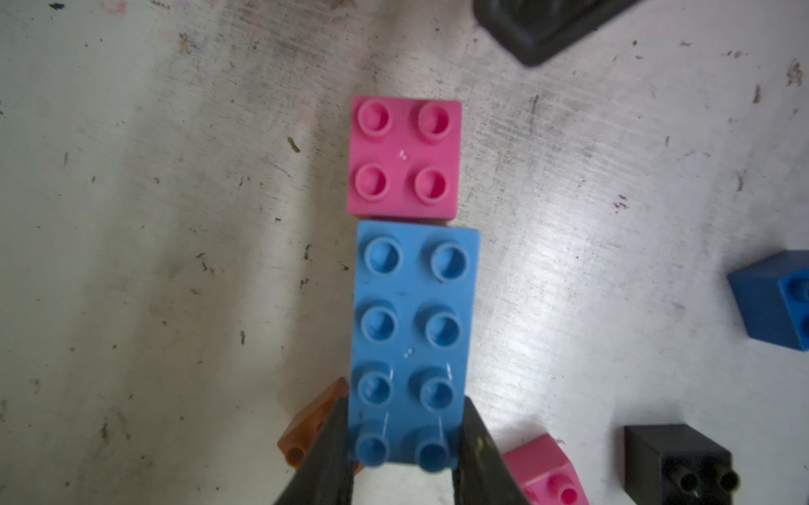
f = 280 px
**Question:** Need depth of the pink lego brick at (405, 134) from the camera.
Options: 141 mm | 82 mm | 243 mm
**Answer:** 82 mm

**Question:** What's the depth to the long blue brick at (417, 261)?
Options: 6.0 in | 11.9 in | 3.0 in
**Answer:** 3.0 in

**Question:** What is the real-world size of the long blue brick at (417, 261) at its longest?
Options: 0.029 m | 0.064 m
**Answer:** 0.064 m

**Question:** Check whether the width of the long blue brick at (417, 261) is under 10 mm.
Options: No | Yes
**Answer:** No

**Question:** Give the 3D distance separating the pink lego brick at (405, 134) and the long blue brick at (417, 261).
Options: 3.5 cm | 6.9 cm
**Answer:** 3.5 cm

